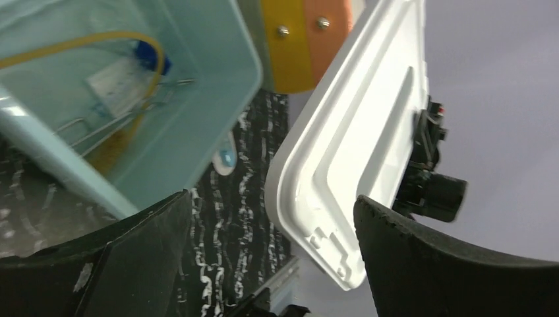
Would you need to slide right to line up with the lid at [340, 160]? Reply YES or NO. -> YES
